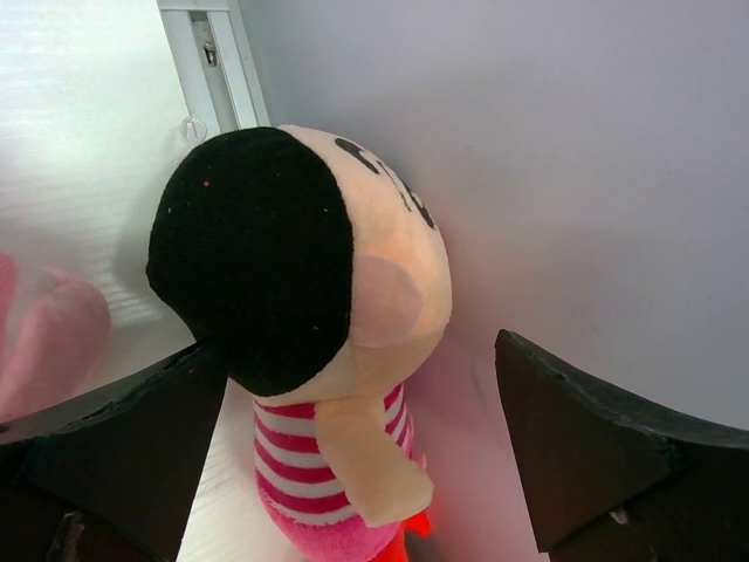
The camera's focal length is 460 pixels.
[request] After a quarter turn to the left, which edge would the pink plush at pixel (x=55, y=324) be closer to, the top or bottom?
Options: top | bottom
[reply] bottom
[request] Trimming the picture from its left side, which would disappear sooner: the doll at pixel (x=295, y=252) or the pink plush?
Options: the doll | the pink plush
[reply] the pink plush
